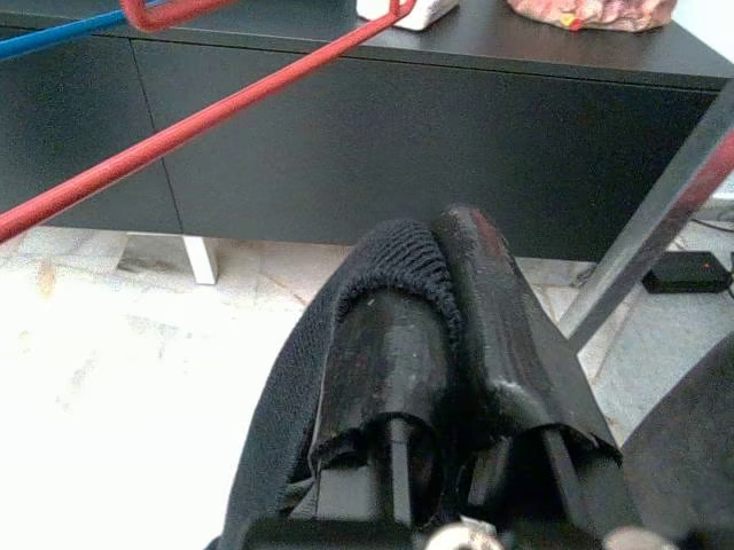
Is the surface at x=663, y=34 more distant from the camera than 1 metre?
No.
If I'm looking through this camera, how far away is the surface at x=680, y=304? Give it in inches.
Roughly 41.9 inches from the viewpoint.
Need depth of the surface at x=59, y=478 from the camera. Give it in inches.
Depth: 28.6 inches.
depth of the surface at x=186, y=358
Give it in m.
Maybe 0.882 metres.
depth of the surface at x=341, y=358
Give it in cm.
It's roughly 6.1 centimetres from the lens.
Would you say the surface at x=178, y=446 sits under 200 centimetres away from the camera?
Yes.
